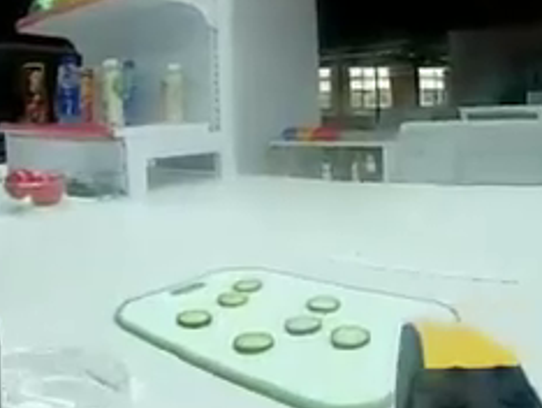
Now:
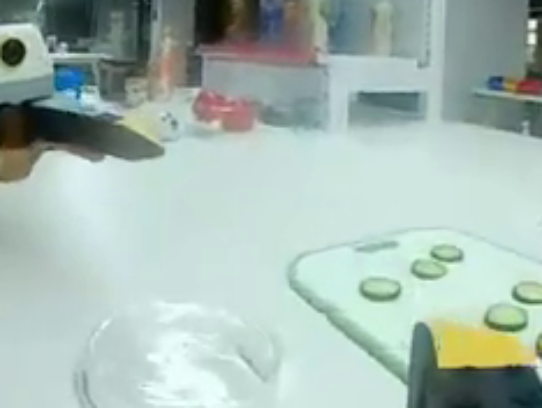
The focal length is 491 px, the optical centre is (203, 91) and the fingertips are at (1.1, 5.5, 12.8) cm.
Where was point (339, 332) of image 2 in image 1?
[167, 353]
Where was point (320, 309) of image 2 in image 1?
[147, 338]
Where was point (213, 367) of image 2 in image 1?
[66, 387]
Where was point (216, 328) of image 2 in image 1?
[61, 359]
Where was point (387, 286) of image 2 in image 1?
[200, 315]
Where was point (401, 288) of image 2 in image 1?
[211, 316]
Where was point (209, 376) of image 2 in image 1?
[64, 394]
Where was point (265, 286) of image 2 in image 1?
[97, 326]
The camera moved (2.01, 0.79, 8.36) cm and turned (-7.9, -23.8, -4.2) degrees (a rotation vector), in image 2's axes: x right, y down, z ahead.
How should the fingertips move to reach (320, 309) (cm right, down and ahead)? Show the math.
Same point in image 1: (147, 338)
Lens distortion: too large to triangulate
Depth by eye ≈ 30.9 cm
Right of the camera ≈ 8.1 cm
Down from the camera ≈ 15.1 cm
Offset = (right, down, depth) − fingertips = (8.1, 15.1, 30.9) − (1.1, 5.5, 12.8) = (7.0, 9.6, 18.1) cm
Between the fingers? no
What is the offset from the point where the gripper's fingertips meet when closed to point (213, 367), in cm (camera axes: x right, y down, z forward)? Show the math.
Same point in image 1: (66, 387)
Lens distortion: too large to triangulate
Depth by eye ≈ 24.4 cm
Right of the camera ≈ 0.5 cm
Down from the camera ≈ 15.5 cm
Offset = (right, down, depth) − fingertips = (0.5, 15.5, 24.4) − (1.1, 5.5, 12.8) = (-0.6, 10.0, 11.6) cm
Between the fingers? no
